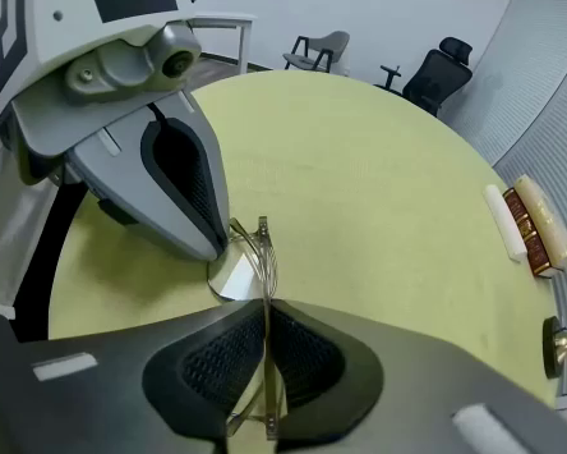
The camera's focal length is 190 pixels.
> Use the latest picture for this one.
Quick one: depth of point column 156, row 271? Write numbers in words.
one hundred twenty-nine millimetres
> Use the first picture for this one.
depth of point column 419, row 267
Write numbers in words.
one hundred eighty-five millimetres
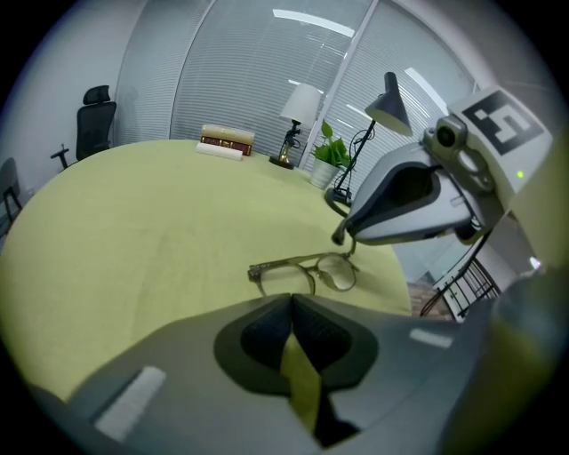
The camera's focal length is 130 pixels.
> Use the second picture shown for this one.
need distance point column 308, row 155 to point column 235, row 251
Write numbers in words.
eight hundred thirty-four millimetres
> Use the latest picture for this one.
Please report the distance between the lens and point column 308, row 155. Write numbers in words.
seven hundred eighty-nine millimetres
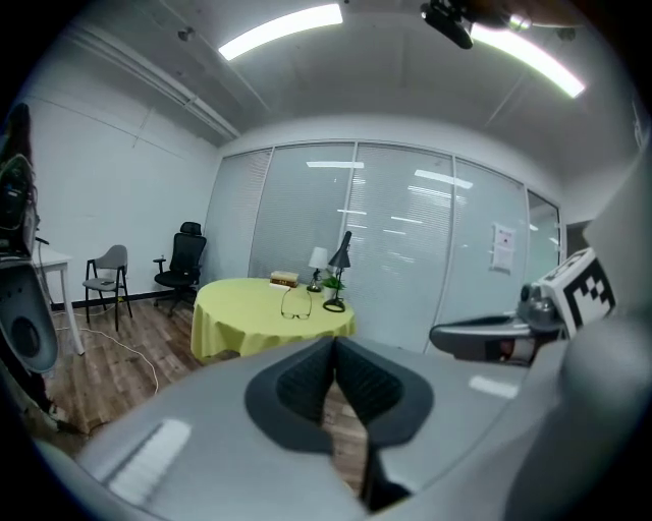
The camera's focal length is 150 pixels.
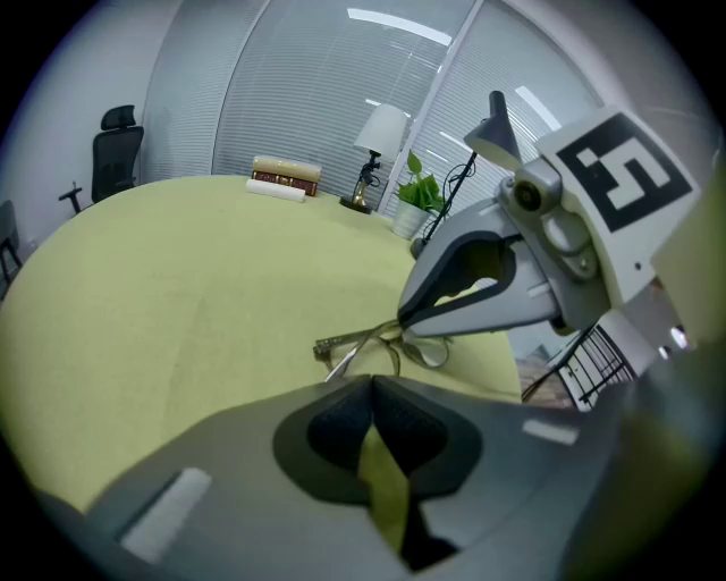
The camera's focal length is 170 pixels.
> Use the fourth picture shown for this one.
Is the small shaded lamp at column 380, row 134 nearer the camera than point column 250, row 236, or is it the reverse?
point column 250, row 236
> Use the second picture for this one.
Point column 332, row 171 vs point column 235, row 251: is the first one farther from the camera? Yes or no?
yes
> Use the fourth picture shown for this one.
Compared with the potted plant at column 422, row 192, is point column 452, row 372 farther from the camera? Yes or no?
no
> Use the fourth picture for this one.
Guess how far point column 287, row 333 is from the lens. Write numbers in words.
one hundred twenty-four millimetres
